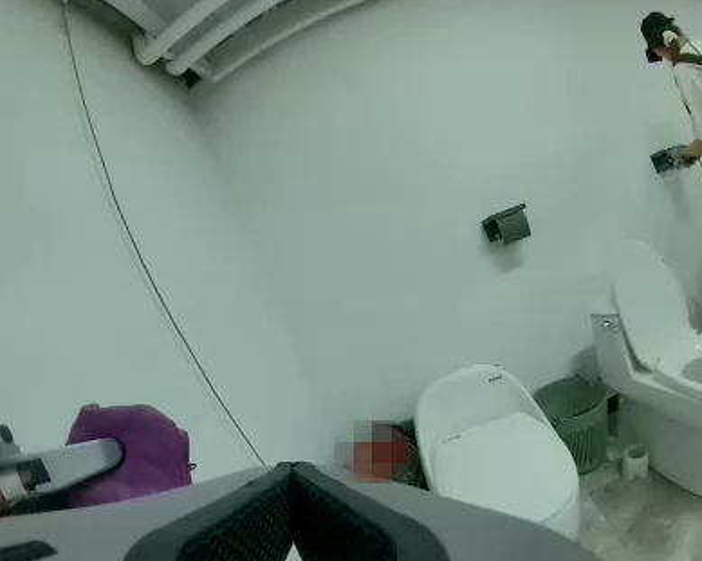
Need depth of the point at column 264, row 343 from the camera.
108.2 centimeters, roughly.

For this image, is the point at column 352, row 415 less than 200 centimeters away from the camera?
Yep.

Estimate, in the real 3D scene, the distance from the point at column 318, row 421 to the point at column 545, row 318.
Approximately 118.1 centimeters.

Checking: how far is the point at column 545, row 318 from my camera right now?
Maybe 115.4 centimeters.

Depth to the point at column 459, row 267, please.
It's 122.0 centimeters away.

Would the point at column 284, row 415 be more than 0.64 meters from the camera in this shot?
Yep.

